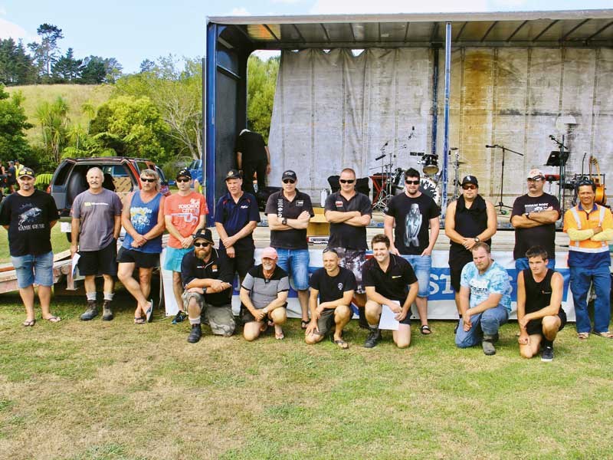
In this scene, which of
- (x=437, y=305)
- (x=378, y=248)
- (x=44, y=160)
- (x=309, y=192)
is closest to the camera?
(x=378, y=248)

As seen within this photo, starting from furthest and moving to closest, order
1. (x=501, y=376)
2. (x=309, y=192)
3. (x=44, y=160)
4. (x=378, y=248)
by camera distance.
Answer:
(x=44, y=160), (x=309, y=192), (x=378, y=248), (x=501, y=376)

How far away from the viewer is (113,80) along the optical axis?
48344 millimetres

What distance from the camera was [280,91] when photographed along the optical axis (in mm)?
10906

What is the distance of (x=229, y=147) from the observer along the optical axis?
30.2ft

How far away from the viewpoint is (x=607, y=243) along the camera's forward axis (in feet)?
17.7

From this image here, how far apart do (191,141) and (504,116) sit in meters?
28.7

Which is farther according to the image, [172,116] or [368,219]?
[172,116]

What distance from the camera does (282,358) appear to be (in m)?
4.79

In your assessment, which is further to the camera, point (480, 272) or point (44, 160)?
point (44, 160)

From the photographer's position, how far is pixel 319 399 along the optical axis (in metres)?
3.87

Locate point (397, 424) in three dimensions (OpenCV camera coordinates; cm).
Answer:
(57, 123, 346)

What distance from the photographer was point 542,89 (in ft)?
34.7

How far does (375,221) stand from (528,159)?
4537 mm

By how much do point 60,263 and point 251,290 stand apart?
2.43 m

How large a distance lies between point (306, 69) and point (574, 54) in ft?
16.8

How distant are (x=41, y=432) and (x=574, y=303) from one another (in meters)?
4.88

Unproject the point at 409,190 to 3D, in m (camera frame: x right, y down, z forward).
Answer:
(1.04, -0.40, 5.50)

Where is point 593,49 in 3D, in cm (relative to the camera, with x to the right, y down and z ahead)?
(543, -342, 1037)

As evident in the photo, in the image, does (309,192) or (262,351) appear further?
(309,192)

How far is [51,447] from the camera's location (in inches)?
125

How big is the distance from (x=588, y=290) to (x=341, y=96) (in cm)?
665

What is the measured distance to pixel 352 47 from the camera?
1066cm
